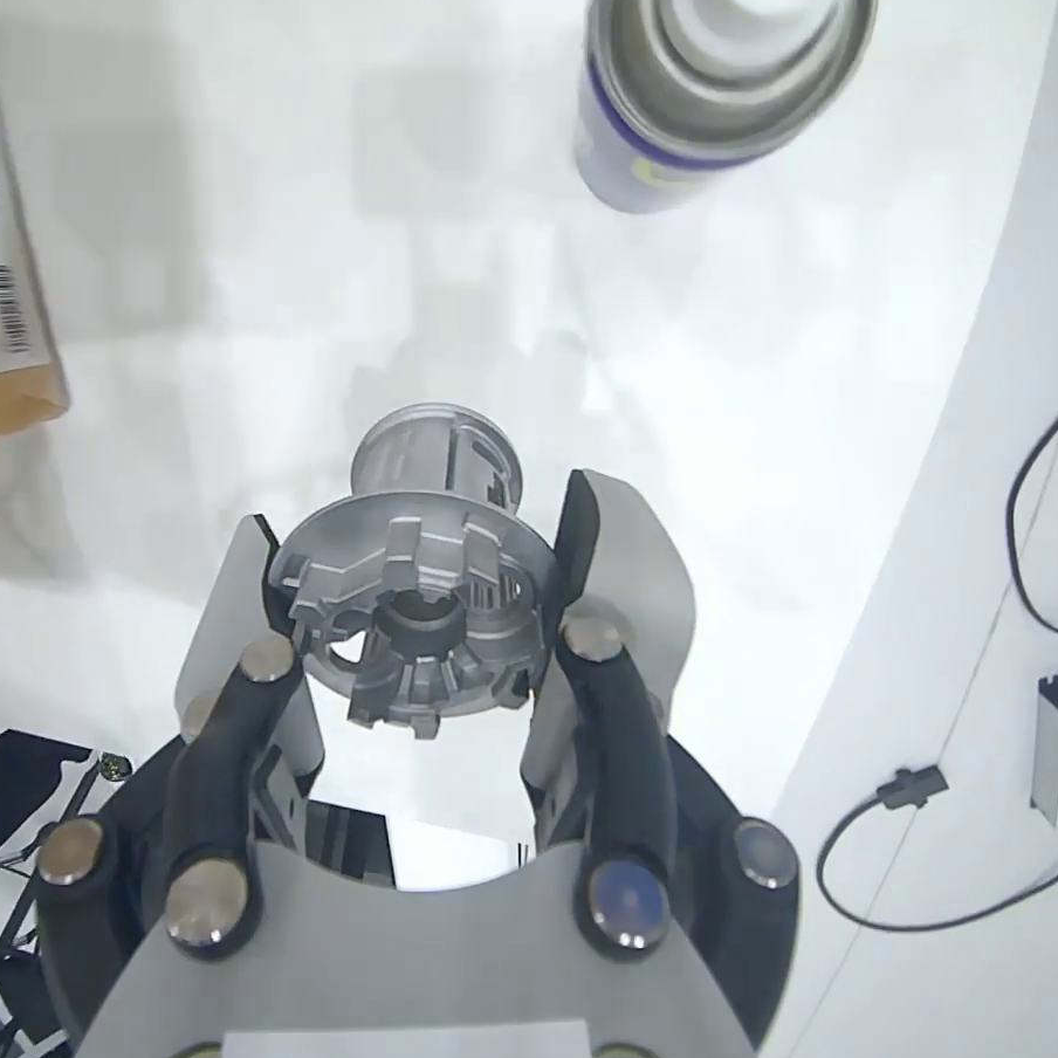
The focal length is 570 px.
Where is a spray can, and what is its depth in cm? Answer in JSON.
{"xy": [734, 4], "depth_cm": 7.4}
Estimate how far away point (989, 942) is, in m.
1.048
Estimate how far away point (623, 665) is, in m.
0.081
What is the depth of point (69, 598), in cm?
29.2
